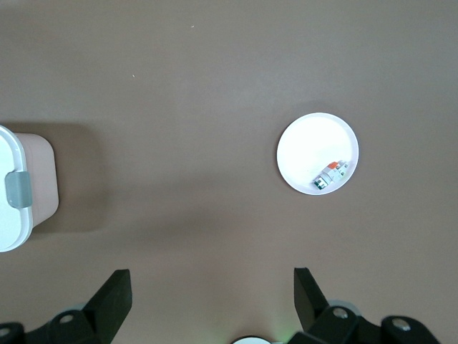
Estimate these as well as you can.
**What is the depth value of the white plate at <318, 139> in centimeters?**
62.6

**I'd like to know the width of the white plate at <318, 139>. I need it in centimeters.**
18.3

